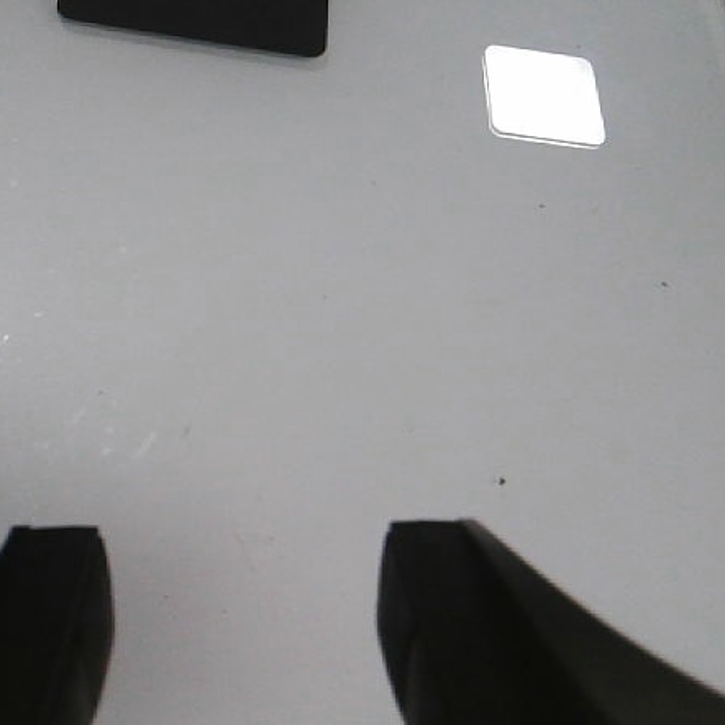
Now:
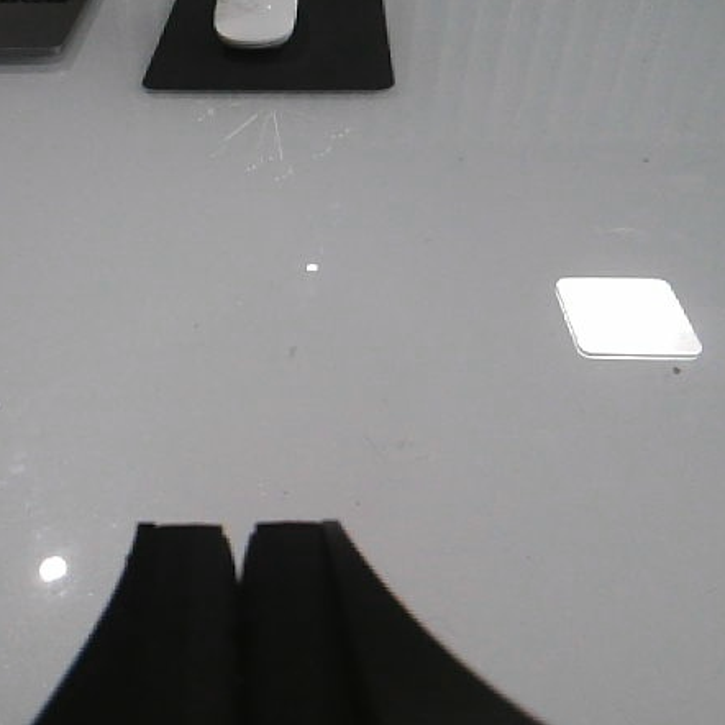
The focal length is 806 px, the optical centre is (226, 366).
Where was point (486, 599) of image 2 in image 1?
[312, 708]
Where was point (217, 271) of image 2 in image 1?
[124, 320]
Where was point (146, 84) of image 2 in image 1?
[61, 9]
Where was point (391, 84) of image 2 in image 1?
[322, 51]
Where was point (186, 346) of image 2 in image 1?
[90, 418]
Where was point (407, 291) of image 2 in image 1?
[298, 362]
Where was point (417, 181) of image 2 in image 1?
[328, 210]
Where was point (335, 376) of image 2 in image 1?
[222, 465]
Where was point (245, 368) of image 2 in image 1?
[143, 449]
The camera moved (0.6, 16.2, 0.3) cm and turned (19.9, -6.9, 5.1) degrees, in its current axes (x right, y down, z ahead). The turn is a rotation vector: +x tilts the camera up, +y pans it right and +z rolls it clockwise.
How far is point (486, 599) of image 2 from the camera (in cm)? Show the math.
Match in image 1: (312, 708)
Lens distortion: small
With the camera's turn undone = (312, 708) rotated by (-19.9, 6.9, -5.1) degrees = (503, 1113)
Shift in y = 1113 - 599 = 514 px
Pixels from centre = 1113 - 366 = 747 px
Depth = (focal length × move down - pixels from centre × move ahead) / shift = (806 × 16.2 - 747 × 0.3) / 514 = (13057.2 - 224.1) / 514 = 12833.1 / 514 = 25.0 cm
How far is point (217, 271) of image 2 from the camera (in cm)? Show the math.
Match in image 1: (124, 320)
Lens distortion: small
With the camera's turn undone = (124, 320) rotated by (-19.9, 6.9, -5.1) degrees = (229, 611)
Shift in y = 611 - 271 = 340 px
Pixels from centre = 611 - 366 = 245 px
Depth = (focal length × move down - pixels from centre × move ahead) / shift = (806 × 16.2 - 245 × 0.3) / 340 = (13057.2 - 73.5) / 340 = 12983.7 / 340 = 38.2 cm
